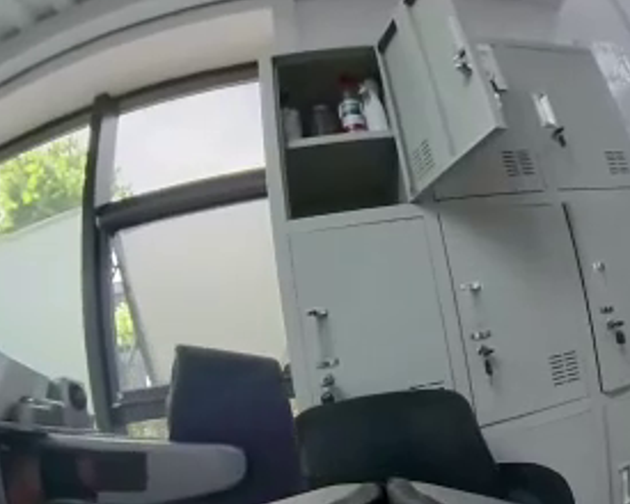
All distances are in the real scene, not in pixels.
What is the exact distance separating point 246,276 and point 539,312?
116.7cm

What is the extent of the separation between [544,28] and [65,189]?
2.529 metres

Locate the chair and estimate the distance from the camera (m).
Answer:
(406, 438), 0.440 m

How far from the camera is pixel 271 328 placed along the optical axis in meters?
1.435

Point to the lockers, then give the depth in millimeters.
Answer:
(486, 296), 616 millimeters

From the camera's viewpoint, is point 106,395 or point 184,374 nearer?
point 184,374

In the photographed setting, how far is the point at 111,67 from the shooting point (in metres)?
1.621

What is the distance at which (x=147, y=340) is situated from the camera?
1459mm

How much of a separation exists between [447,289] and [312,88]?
0.643m

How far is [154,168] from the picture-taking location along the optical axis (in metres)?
1.693

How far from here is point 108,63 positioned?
5.232ft

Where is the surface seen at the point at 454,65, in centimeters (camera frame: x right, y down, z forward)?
(22.3, -32.5, 53.9)

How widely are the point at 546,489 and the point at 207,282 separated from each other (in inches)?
55.61

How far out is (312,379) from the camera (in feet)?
1.983

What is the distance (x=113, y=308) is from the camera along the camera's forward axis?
4.921 ft

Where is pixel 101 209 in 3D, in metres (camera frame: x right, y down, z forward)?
(-0.994, -0.219, 1.567)

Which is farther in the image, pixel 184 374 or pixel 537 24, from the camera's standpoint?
pixel 537 24

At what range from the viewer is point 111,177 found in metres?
1.706

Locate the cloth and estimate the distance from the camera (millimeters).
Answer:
(237, 397), 184 millimeters
